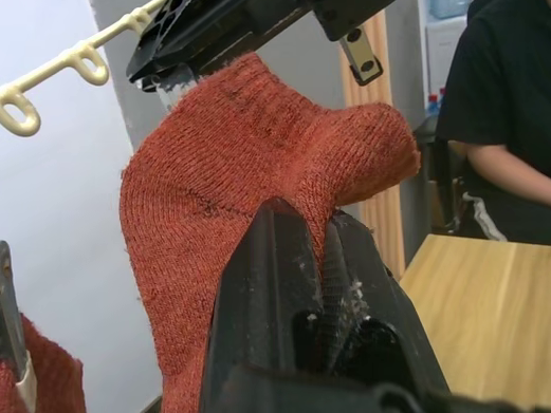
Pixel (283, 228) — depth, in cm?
Roughly 7.8 cm
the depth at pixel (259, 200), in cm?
Roughly 10.8 cm
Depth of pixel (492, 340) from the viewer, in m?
Roughly 0.362 m
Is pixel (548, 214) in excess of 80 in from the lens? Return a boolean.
False
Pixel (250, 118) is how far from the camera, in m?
Roughly 0.115 m
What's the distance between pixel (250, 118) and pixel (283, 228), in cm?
Roughly 4.7 cm
